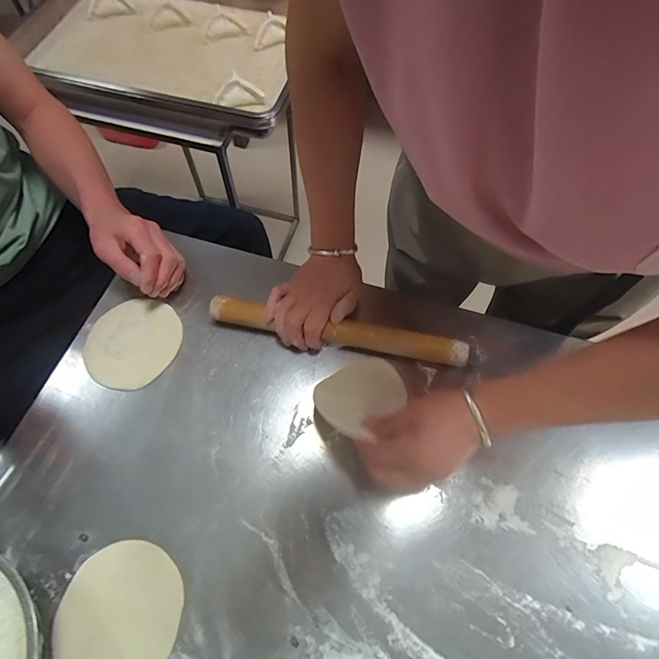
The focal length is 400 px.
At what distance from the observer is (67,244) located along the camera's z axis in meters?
0.714

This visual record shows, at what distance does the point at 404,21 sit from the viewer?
22.9cm

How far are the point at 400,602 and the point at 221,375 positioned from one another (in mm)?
303

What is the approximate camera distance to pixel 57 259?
2.315 ft

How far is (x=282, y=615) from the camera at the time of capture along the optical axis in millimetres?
378

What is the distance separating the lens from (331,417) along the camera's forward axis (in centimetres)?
41.2

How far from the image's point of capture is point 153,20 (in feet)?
2.771

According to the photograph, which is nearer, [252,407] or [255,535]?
[255,535]

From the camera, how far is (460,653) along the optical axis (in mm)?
365

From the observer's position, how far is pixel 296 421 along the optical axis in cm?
45.7

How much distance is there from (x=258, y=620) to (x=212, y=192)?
1431mm

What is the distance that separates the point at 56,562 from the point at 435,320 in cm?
49.8

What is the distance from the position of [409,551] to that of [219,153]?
29.44 inches

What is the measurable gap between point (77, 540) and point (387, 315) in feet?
1.411

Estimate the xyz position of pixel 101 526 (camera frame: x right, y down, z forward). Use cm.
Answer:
(-23.1, 20.0, 40.4)

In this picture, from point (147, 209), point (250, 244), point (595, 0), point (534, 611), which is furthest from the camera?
point (250, 244)

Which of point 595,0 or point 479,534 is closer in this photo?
point 595,0

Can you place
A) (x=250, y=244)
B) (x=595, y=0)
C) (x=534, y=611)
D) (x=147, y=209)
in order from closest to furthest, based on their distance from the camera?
(x=595, y=0), (x=534, y=611), (x=147, y=209), (x=250, y=244)

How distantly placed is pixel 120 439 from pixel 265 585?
0.725 ft

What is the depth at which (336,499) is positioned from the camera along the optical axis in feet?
1.382

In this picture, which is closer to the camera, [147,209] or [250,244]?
[147,209]

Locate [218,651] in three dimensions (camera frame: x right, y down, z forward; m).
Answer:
(-0.101, 0.294, 0.363)

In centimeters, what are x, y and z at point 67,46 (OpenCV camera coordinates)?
(-54.2, -58.4, 82.2)
